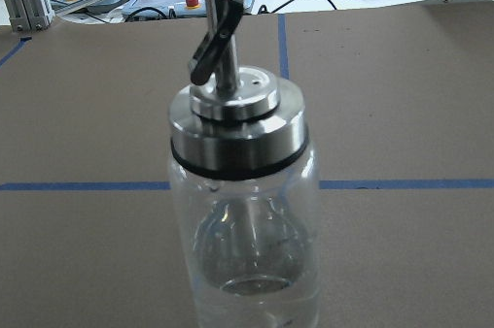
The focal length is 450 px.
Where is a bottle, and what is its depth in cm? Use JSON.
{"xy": [241, 166], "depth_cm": 15.0}
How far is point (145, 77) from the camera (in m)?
0.561
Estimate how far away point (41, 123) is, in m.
0.489
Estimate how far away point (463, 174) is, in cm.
35.9
